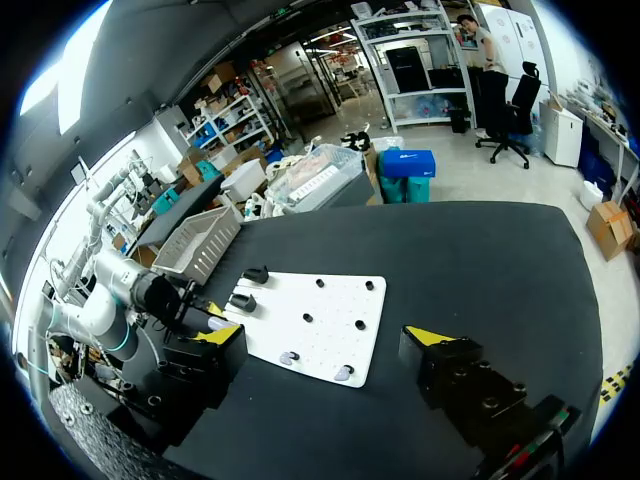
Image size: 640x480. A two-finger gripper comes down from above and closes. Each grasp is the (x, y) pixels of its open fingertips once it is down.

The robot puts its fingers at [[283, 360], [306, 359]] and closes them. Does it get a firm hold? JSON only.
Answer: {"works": true}

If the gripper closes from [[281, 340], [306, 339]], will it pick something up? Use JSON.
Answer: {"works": false, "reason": "misses"}

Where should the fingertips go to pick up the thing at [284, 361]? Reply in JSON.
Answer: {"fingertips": [[282, 346], [307, 377]]}

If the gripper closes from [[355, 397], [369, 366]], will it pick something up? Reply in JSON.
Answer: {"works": false, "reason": "slips"}

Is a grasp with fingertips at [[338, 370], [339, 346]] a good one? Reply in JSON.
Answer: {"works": false, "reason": "finger_hits_object"}

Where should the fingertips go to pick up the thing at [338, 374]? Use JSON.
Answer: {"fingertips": [[339, 391], [354, 361]]}

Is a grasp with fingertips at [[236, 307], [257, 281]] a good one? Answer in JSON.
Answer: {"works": false, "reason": "blocked"}

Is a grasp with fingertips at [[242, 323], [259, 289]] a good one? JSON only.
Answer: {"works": true}

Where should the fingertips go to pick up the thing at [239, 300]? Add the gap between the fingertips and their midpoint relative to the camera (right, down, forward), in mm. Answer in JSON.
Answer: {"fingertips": [[237, 320], [258, 292]], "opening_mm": 65, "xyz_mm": [-137, 100, 352]}

